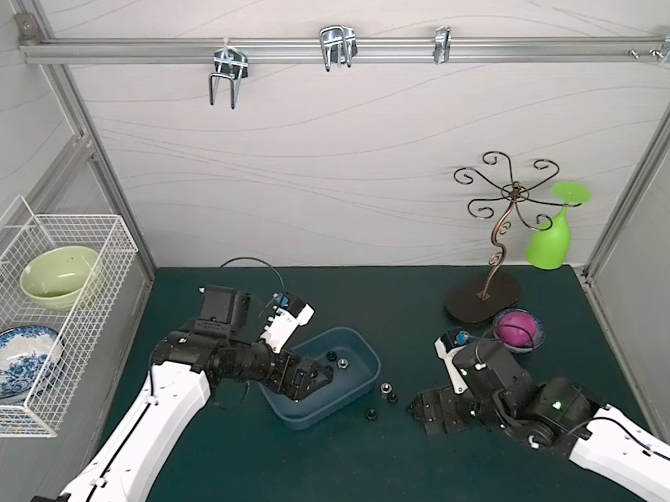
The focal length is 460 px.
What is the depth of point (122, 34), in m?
0.813
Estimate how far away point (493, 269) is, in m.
1.093
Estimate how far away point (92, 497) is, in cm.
42.1
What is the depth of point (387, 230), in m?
1.185
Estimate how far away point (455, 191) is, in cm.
110.5
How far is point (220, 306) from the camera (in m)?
0.629
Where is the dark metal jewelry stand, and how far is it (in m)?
(476, 304), 1.159 m
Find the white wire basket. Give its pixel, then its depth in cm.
(8, 348), 64.8 cm
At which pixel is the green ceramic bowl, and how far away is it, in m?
(55, 278), 0.729 m
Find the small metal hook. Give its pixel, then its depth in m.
(441, 50), 0.792 m
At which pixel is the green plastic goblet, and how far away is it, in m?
(547, 250), 0.973 m
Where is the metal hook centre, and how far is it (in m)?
(340, 49), 0.769 m
